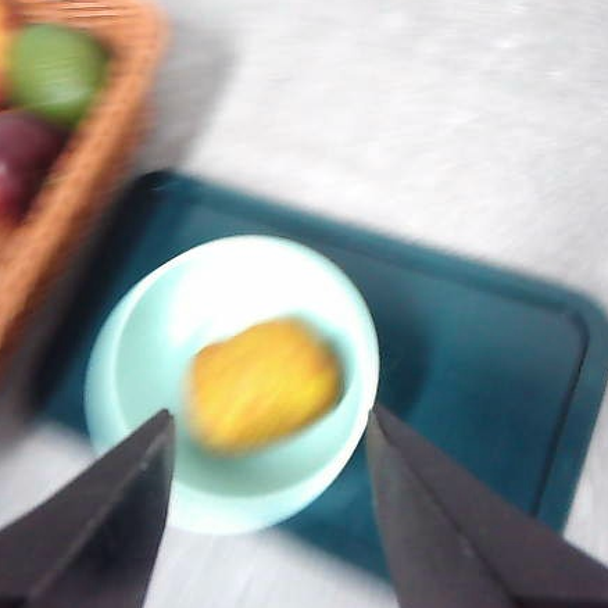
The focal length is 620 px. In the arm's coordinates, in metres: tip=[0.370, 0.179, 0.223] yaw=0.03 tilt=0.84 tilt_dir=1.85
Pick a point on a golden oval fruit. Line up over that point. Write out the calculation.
Golden oval fruit: pixel (57, 74)
Going straight down, the gripper lands at: (374, 510)
Error right in the picture ≈ -0.144 m
Error up in the picture ≈ 0.212 m
Picture right, in the arm's axes = (cos(yaw), sin(yaw)) = (cos(0.03), sin(0.03)) = (1.000, 0.030)
Picture up, in the arm's axes = (-sin(yaw), cos(yaw)) = (-0.030, 1.000)
Move = error right × picture right + error up × picture up = -0.144 × (1.000, 0.030) + 0.212 × (-0.030, 1.000) = (-0.150, 0.208) m
Target = tip + move = (0.370, 0.179) + (-0.150, 0.208) = (0.220, 0.387) m
Distance to move = √((-0.150)² + 0.208²) = 0.256 m
Lined up before the move (within 0.02 m)? 0.256 ≥ 0.02, so no
